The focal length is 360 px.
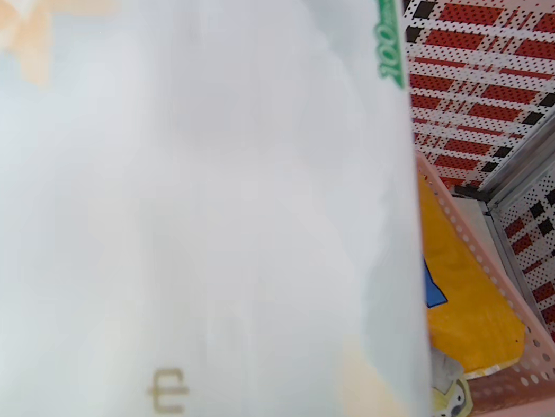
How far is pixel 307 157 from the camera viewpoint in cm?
6.5

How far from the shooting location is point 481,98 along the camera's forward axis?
0.613 m

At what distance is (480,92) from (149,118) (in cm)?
64.5

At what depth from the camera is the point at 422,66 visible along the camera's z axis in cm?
56.7

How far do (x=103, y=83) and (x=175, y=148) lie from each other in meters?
0.017

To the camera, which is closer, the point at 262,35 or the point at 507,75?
the point at 262,35

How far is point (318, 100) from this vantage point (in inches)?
2.64

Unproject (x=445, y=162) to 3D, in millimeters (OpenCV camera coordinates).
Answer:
(282, -78, 715)

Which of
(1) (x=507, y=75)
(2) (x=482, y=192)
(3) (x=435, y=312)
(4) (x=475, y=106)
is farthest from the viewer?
(2) (x=482, y=192)

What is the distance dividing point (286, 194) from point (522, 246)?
0.759 metres

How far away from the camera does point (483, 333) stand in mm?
492

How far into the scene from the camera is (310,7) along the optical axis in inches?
2.73

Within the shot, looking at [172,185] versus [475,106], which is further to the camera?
[475,106]

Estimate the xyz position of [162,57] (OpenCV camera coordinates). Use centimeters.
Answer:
(-2.1, -2.5, 6.0)

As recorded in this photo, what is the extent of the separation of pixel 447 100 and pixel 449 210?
0.523 ft

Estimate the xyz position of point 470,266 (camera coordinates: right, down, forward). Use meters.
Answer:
(0.238, 0.068, 0.537)

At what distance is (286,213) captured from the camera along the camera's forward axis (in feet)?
0.205

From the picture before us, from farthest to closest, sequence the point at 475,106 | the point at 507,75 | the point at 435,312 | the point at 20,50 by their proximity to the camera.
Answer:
the point at 475,106 → the point at 507,75 → the point at 435,312 → the point at 20,50

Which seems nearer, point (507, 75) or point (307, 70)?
point (307, 70)

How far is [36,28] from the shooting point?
0.054m

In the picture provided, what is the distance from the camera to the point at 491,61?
1.850 feet
